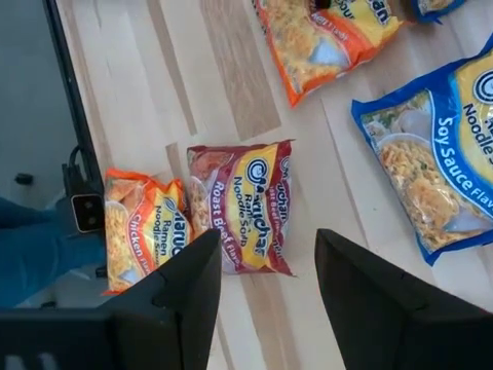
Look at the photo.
<question>If the image were flipped vertically, which would be further left, the orange chicken packet located at <144, 228> or the dark red packet located at <250, 206>?</question>
<answer>The orange chicken packet.</answer>
<question>Sweeping the orange chicken packet located at <144, 228> farther from the blue packet located at <465, 144>: fingers go on which side of the orange chicken packet located at <144, 228>, left or right, in the camera view?</question>
<answer>Right.</answer>
<question>If the dark red packet located at <250, 206> slid into the blue packet located at <465, 144>, which way would the blue packet located at <465, 144> get knocked from the camera's view, right or left?</question>
<answer>Right.</answer>
